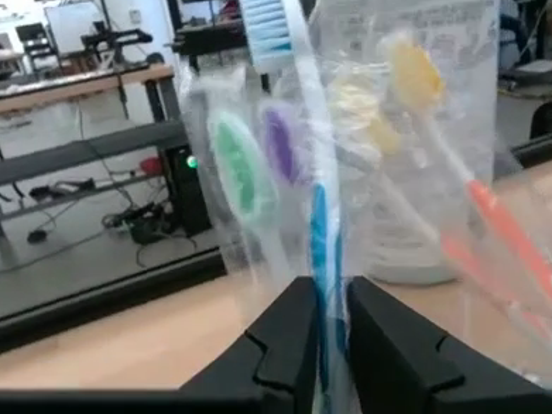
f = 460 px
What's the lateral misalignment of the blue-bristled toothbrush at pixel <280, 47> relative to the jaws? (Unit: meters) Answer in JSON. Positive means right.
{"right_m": -0.012}
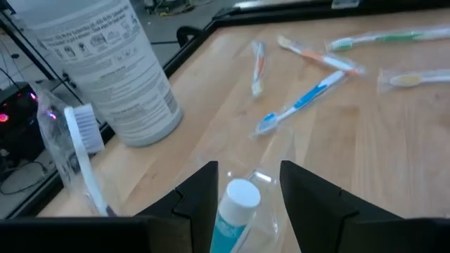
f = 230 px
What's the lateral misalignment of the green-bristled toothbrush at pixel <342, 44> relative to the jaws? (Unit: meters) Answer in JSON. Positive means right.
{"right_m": 0.186}
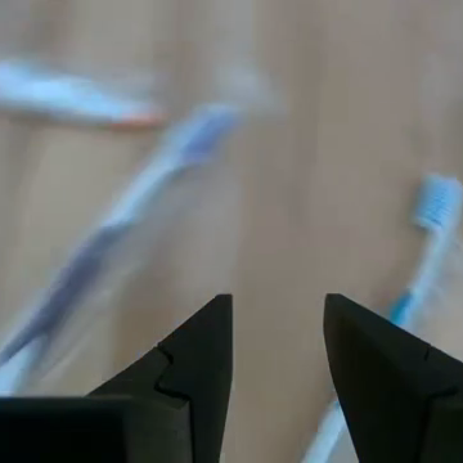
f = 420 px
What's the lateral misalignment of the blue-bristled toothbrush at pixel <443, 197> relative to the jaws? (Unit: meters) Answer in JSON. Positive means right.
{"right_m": 0.096}
